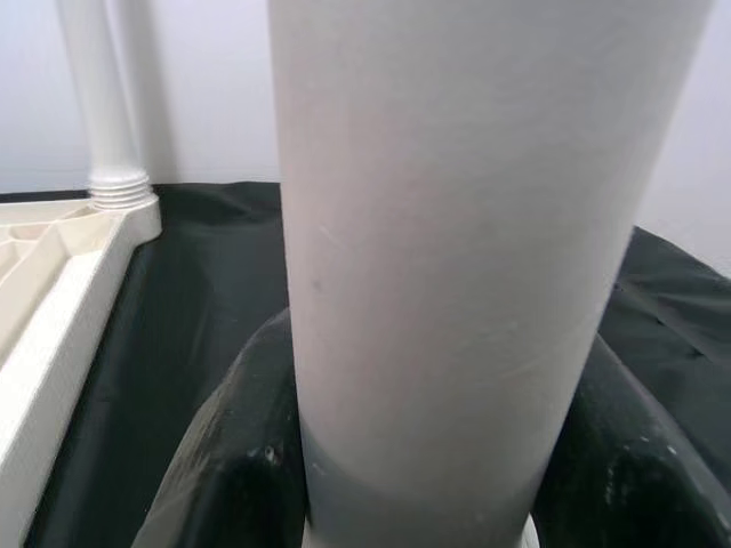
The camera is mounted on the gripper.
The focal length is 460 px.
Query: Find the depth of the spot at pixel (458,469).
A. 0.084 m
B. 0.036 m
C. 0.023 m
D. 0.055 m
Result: D
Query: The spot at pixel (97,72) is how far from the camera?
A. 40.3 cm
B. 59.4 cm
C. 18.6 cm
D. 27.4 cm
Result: A
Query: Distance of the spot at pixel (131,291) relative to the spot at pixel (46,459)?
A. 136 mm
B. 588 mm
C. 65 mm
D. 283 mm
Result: A
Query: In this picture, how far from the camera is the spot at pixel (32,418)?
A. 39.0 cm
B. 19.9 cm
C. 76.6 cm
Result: B
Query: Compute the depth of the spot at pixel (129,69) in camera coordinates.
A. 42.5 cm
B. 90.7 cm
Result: A
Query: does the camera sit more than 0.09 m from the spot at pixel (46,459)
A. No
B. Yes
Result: B
